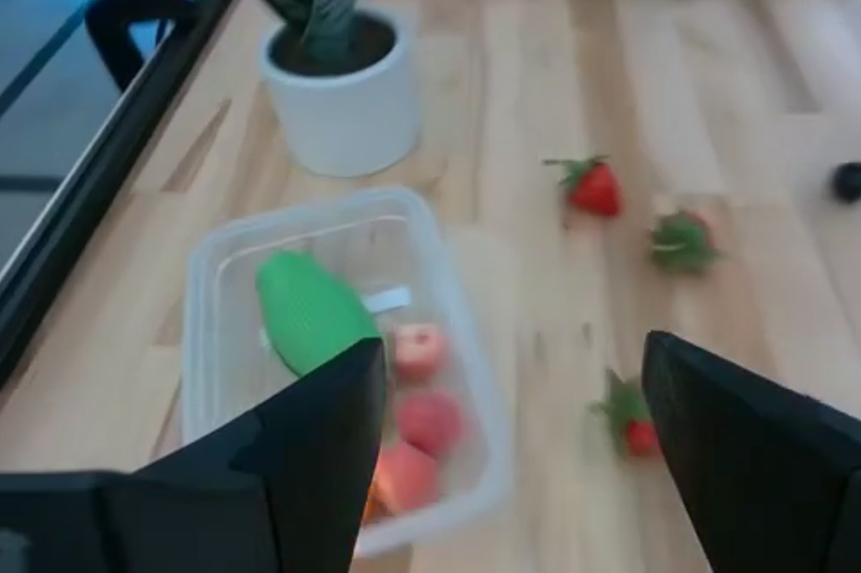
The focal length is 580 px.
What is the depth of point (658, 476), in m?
0.256
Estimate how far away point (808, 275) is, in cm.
31.9
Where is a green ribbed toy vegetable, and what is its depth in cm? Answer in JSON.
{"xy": [317, 315], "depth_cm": 26.0}
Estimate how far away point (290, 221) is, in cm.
29.2
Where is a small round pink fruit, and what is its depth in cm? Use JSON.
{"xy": [419, 336], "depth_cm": 27.4}
